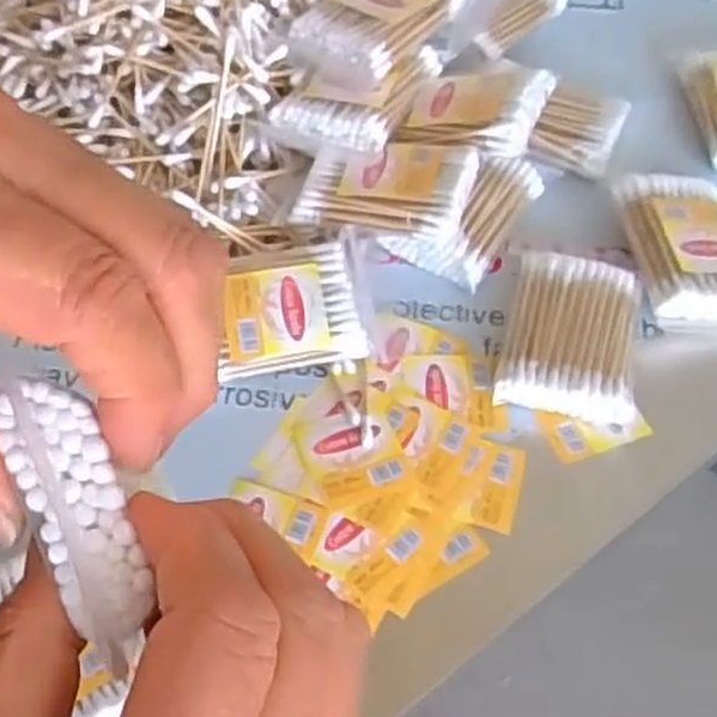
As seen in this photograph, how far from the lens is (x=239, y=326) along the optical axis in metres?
0.39

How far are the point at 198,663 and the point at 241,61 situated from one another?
0.33 m

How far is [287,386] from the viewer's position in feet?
1.32

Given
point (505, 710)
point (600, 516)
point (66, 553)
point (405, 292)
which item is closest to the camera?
point (66, 553)

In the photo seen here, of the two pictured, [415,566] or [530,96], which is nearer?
[415,566]

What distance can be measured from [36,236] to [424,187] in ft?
0.90

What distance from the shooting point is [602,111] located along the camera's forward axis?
472mm

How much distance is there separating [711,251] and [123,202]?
12.61 inches

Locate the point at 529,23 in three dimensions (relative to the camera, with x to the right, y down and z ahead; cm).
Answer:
(9.1, -17.8, 50.3)

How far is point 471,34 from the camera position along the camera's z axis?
472mm

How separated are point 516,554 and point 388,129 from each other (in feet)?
0.66

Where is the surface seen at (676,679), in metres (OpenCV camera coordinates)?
(0.269, 0.273, 0.772)

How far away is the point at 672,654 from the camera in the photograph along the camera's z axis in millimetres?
781

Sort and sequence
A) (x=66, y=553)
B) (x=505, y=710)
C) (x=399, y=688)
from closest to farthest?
(x=66, y=553) → (x=399, y=688) → (x=505, y=710)

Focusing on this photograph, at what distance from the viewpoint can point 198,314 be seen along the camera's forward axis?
0.18 metres

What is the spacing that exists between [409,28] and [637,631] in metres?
0.57

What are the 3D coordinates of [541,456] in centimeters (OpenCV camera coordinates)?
(7.7, 4.2, 38.6)

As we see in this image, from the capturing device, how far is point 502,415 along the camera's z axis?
39.4cm

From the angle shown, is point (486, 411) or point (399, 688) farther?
point (486, 411)

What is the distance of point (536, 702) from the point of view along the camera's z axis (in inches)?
29.85

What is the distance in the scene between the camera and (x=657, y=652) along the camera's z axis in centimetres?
78.0

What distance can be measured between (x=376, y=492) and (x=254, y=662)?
213 millimetres

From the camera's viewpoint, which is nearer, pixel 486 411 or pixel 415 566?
pixel 415 566
